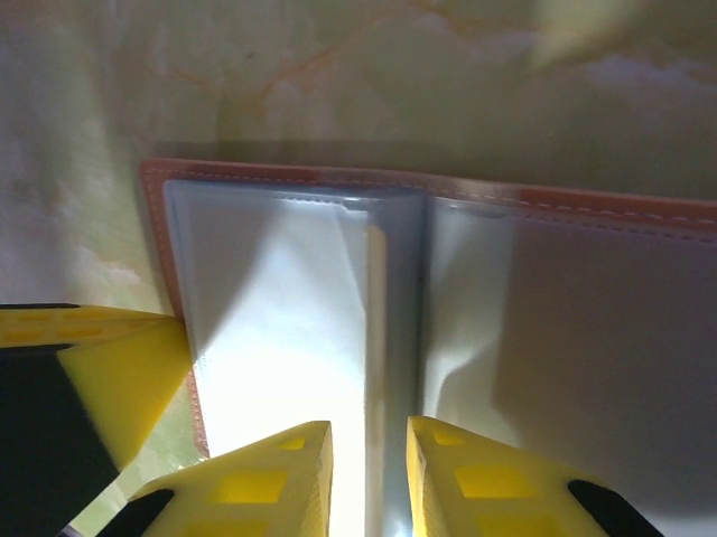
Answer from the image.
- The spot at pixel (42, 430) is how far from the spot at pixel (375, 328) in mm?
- About 80 millimeters
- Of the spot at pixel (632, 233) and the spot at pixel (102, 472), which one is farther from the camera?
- The spot at pixel (102, 472)
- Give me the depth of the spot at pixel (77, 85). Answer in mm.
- About 130 millimeters
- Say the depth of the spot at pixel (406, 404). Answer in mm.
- About 97 millimeters
